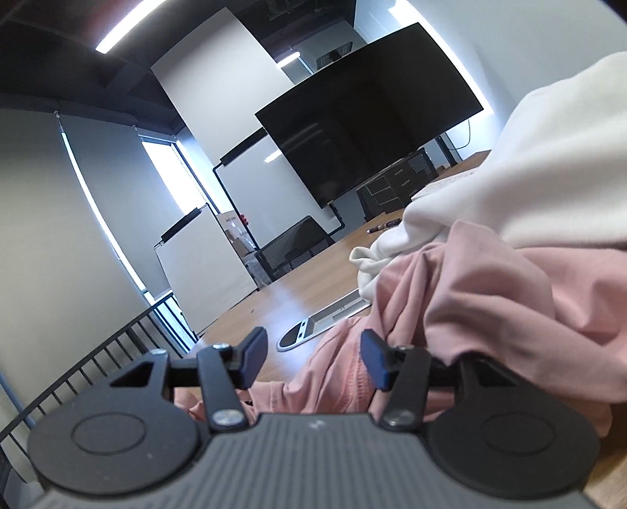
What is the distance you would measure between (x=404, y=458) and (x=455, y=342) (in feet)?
0.18

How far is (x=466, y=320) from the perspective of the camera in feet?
0.30

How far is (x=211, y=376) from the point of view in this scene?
7.9 centimetres

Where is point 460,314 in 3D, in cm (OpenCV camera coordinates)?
(5.1, 1.5, 9.2)

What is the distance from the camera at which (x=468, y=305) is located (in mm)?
89

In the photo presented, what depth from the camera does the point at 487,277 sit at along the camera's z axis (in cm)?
8.9

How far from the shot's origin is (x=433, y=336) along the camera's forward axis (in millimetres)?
98

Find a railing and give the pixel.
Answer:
(98, 360)

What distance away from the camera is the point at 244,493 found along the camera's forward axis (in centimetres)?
3.7

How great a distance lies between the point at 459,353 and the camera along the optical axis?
8.6 centimetres

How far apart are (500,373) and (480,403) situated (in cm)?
2.3

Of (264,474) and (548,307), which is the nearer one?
(264,474)

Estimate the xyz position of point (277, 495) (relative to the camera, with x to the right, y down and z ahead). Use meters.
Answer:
(-0.006, 0.037, 0.038)

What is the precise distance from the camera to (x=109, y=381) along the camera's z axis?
66mm

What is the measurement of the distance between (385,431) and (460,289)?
59 millimetres

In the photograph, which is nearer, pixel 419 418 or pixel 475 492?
pixel 475 492

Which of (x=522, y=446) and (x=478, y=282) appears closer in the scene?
(x=522, y=446)
